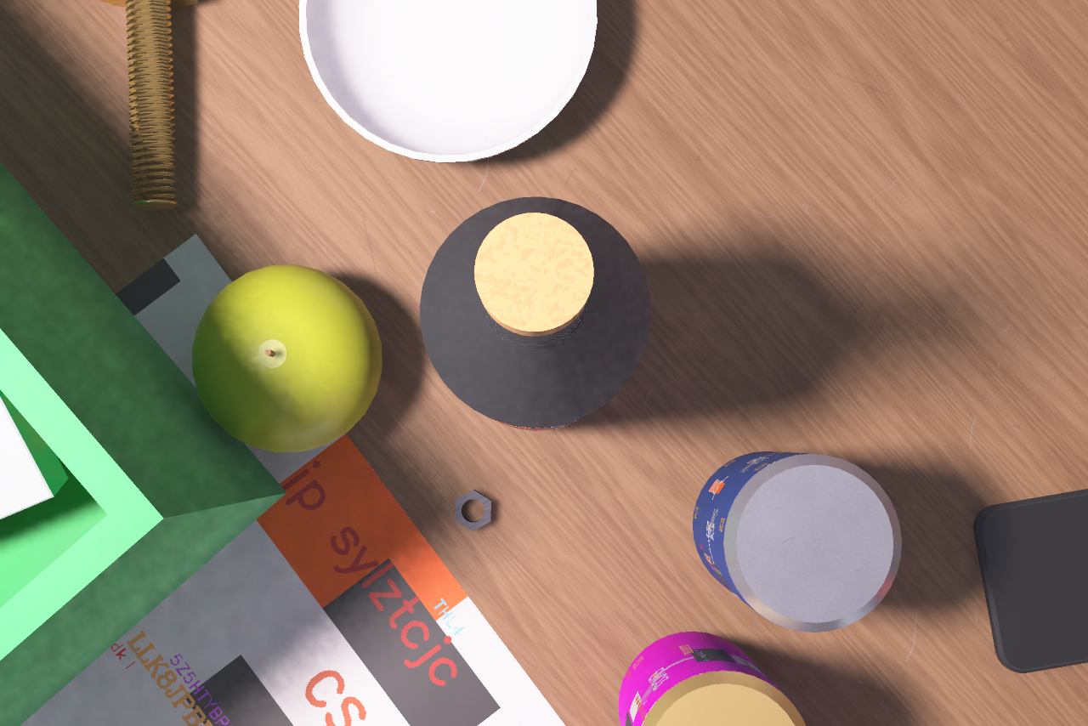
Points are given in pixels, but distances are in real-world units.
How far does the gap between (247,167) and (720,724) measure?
32.6 cm

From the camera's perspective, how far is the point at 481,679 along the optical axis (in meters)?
0.666

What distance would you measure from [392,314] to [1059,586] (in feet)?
1.055

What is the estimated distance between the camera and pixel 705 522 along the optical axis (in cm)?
61.4

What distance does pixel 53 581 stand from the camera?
449 mm

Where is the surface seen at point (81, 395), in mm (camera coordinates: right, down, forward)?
(-148, 10, 477)

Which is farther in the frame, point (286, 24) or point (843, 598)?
point (286, 24)

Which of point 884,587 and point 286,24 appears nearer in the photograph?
point 884,587

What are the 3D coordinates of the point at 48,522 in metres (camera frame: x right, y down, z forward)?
(-0.221, 0.071, 0.666)

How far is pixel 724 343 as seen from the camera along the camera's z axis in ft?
2.213

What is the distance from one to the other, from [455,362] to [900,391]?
27.8 cm

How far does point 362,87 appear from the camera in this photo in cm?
66.6

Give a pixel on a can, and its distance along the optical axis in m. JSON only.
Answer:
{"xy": [799, 537], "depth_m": 0.548}

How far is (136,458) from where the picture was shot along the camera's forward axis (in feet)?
1.565

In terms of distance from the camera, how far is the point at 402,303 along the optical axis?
67.5 centimetres

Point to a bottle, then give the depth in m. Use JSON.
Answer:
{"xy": [535, 304], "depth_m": 0.373}

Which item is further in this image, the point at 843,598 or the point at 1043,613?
the point at 1043,613

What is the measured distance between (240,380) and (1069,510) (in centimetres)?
36.7

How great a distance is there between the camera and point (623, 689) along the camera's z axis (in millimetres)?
647
